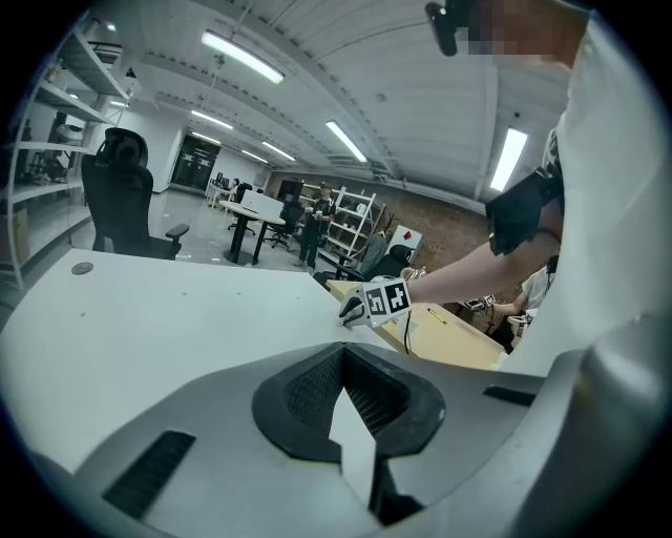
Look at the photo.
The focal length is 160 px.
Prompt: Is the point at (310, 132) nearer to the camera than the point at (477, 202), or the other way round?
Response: The nearer one is the point at (477, 202).

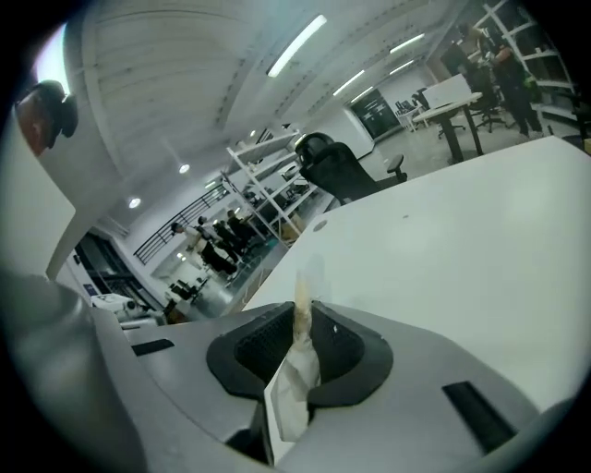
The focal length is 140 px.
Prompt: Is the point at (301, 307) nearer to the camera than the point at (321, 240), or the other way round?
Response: The nearer one is the point at (301, 307).

